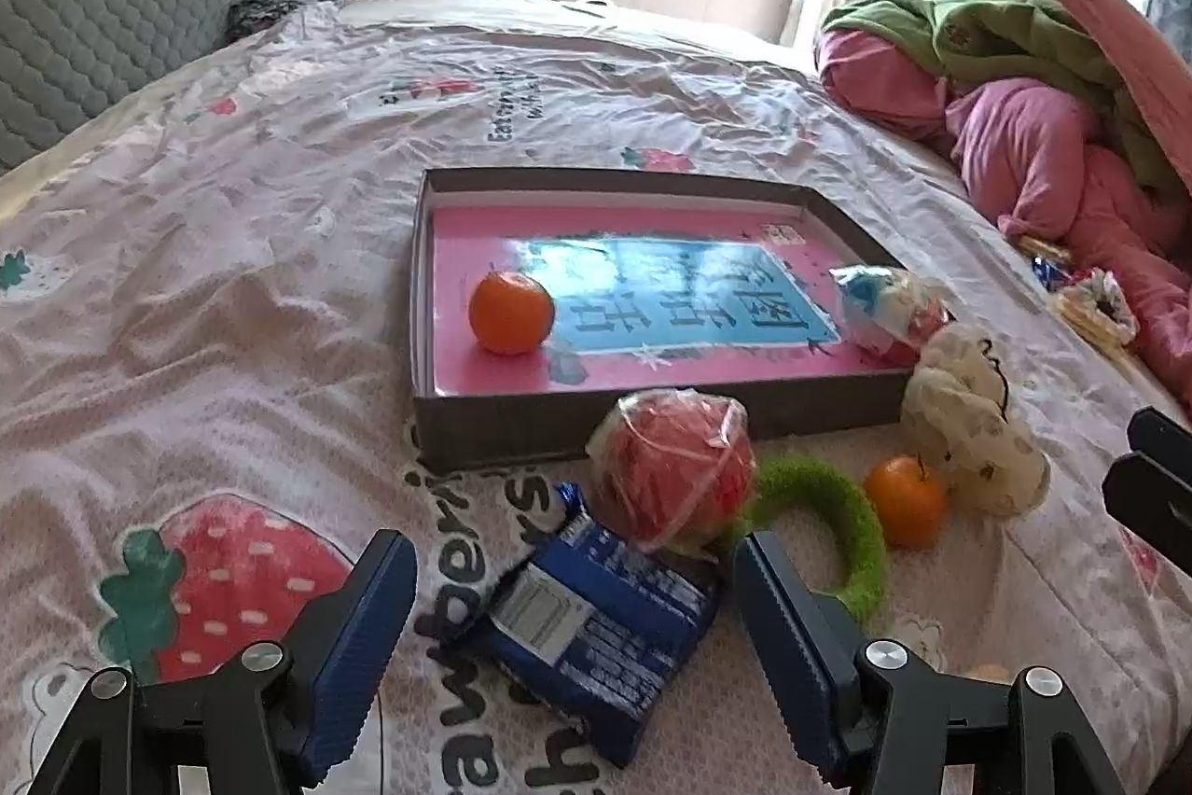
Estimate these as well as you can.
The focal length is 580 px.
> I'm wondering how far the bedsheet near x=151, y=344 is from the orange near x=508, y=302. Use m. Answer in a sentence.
My estimate is 0.191 metres.
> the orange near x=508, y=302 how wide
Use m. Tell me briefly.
Looks like 0.039 metres.
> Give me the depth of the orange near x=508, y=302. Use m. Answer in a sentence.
The depth is 0.252 metres.
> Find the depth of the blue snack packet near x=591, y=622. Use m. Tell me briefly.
Approximately 0.156 metres.
